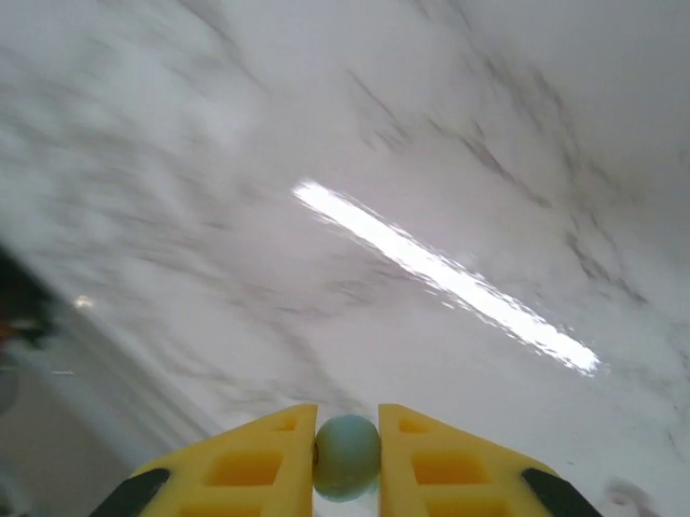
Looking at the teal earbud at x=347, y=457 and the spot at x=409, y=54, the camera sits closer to the teal earbud at x=347, y=457.
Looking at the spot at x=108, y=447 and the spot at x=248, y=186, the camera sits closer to the spot at x=248, y=186.
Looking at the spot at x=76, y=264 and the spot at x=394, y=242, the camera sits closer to the spot at x=394, y=242.
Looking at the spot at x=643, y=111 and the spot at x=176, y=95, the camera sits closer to the spot at x=643, y=111.
